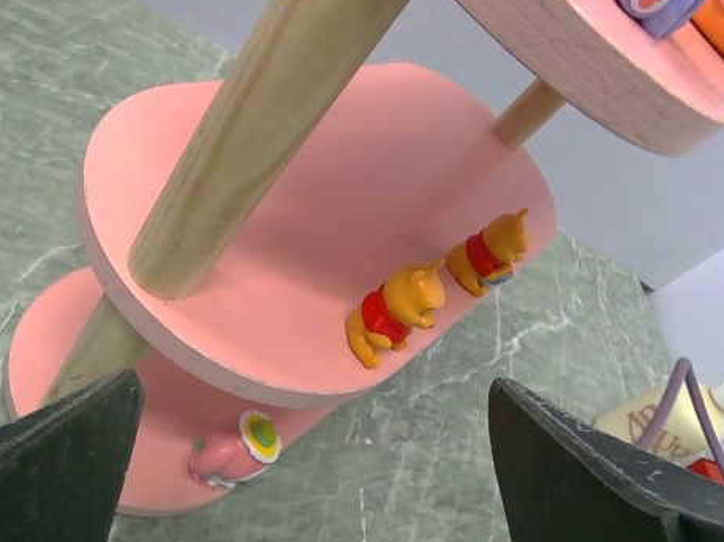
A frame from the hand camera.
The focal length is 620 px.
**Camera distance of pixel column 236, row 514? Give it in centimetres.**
40 cm.

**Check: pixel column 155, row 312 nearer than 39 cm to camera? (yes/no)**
Yes.

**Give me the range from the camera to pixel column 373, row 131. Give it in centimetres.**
40 cm.

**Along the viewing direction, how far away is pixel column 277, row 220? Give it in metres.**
0.29 m.

